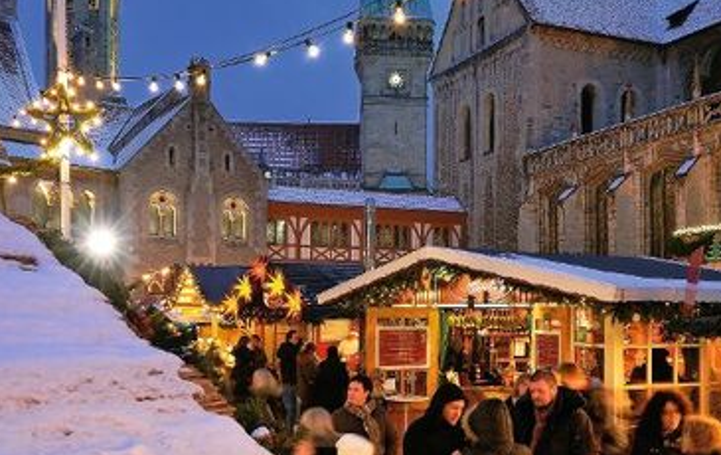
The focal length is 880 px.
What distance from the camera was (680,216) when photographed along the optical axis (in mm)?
24825

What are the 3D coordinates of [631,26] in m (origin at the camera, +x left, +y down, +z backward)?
(-10.15, -7.50, -32.76)

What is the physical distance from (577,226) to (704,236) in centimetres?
757

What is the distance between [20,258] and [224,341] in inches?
734

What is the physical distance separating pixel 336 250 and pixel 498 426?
99.3ft

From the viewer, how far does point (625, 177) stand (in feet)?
90.6

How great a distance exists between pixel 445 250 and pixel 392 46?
45303 millimetres

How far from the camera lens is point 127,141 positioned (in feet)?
119

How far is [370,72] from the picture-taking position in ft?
182

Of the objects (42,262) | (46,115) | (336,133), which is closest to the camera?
(42,262)

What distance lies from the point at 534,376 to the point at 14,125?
85.4 ft

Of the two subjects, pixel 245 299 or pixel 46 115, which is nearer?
pixel 46 115

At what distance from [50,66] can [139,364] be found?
161 feet

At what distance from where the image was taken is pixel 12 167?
716 cm

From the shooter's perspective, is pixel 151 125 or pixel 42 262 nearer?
pixel 42 262

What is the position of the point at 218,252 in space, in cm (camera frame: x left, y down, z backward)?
(537, 95, -3337)

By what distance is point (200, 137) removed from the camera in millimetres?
33552

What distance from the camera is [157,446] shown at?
10.6 feet

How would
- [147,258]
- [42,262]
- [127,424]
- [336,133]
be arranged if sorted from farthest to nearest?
[336,133] → [147,258] → [42,262] → [127,424]

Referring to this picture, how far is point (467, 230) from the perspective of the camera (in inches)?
1434

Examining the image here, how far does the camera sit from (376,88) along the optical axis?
54871 mm

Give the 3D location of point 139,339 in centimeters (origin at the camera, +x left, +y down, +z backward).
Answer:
(99, 50, -397)

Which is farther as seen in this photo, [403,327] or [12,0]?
[12,0]
